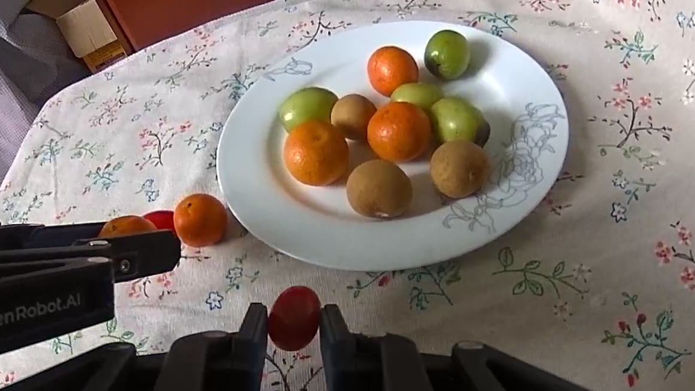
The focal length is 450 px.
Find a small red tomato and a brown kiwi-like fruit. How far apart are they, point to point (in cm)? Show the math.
Small red tomato: pixel (295, 313), depth ≈ 13.7 cm
Brown kiwi-like fruit: pixel (378, 187), depth ≈ 19.8 cm
Difference in the image plane ≈ 5.7 cm
Depth difference = 19.8 − 13.7 = 6.1 cm
Total distance = √(difference in the image plane² + depth difference²) = √(5.7² + 6.1²) = 8.3 cm
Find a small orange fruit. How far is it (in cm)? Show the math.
Location: (315, 146)
Opposite edges: (283, 152), (348, 152)
Apparent size = 348 − 283 = 65 px
True size ≈ 3.4 cm
Distance = focal length × true size / apparent size = 450 × 3.4 / 65 = 23.5 cm
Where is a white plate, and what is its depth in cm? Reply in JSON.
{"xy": [312, 225], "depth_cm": 21.7}
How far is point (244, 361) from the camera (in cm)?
9.5
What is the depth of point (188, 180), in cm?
28.2
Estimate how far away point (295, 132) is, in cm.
22.9
